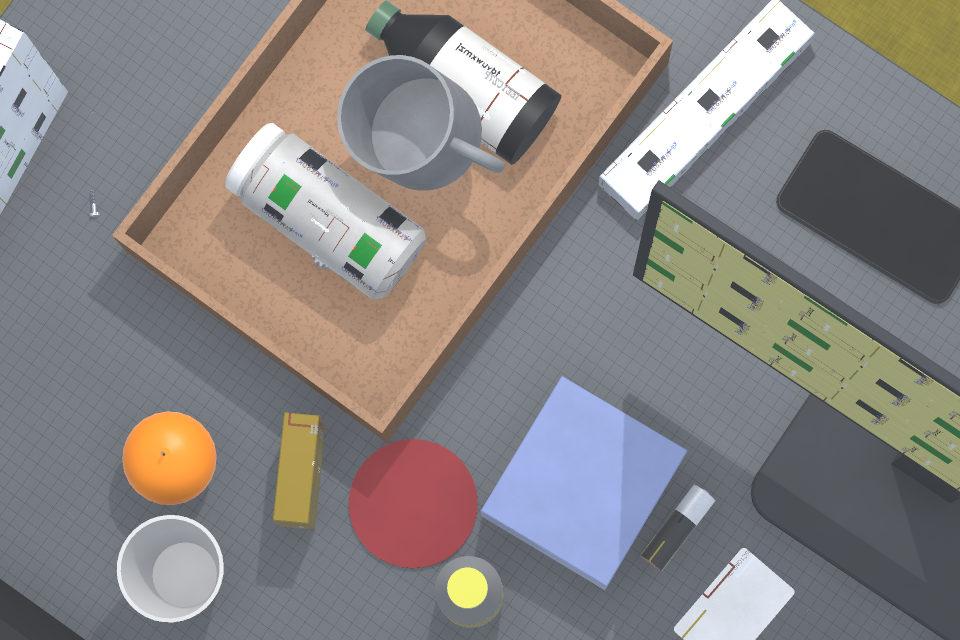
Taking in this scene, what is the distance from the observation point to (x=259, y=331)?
2.201 meters

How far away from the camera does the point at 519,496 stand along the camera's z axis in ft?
6.961

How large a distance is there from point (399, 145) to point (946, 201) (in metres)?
0.437

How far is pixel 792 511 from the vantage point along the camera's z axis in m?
2.165

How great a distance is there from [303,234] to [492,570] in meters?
0.298

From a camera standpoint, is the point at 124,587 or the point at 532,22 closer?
the point at 124,587

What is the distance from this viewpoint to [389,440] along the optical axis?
2189 mm

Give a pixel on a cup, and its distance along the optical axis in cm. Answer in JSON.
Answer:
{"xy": [170, 568], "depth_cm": 217.4}

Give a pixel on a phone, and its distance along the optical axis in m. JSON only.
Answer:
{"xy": [876, 215], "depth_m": 2.199}

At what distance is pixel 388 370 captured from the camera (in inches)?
86.38

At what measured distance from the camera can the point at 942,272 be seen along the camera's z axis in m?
2.192

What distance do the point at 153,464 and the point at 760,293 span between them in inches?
21.62

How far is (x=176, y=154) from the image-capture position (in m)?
2.149

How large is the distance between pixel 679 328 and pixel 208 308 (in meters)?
0.372

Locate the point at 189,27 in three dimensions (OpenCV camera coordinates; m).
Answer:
(-0.235, -0.236, 2.241)

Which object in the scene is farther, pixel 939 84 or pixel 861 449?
pixel 939 84

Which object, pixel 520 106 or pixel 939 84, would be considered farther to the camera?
pixel 939 84

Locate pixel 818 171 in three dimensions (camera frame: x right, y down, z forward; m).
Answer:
(0.269, -0.118, 2.205)

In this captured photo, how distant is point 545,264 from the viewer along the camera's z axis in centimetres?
220.7
